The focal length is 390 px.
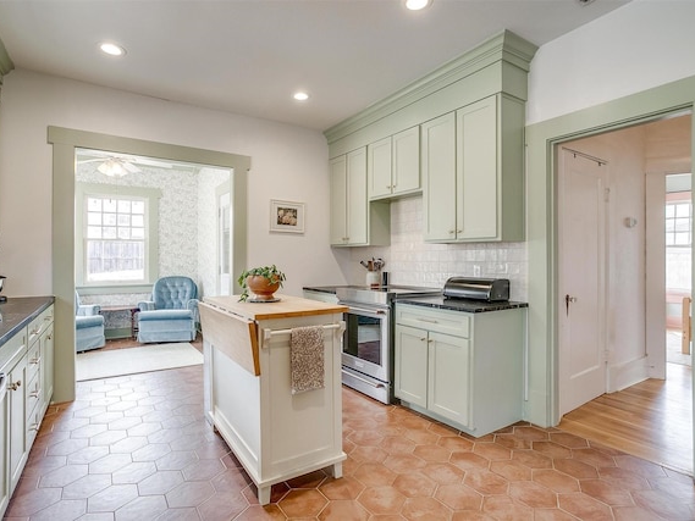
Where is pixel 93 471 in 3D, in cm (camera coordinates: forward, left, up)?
(231, 153, -127)

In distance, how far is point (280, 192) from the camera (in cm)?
457

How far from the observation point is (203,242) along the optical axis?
22.4 feet

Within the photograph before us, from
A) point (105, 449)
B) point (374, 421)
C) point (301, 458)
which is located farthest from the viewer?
point (374, 421)

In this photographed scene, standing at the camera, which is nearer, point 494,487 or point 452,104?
point 494,487

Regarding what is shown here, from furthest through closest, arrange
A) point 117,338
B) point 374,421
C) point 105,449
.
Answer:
point 117,338, point 374,421, point 105,449

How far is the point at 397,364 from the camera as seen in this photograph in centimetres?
337

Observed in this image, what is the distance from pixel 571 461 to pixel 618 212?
2457 mm

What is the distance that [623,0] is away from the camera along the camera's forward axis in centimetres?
250

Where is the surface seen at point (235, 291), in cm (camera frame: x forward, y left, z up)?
(417, 121, -33)

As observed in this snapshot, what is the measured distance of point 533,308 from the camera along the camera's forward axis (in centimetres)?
305

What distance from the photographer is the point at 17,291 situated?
127 inches

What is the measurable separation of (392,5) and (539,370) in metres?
2.77

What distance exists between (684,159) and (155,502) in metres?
5.17

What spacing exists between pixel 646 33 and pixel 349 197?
2864 millimetres

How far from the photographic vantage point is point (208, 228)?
652 centimetres

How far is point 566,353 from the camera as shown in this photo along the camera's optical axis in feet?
10.5

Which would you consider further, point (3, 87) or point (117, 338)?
point (117, 338)

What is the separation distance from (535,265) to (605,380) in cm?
157

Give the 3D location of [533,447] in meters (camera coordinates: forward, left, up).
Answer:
(2.68, -1.25, -1.26)

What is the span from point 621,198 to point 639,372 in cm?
179

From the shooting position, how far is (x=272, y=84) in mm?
3576
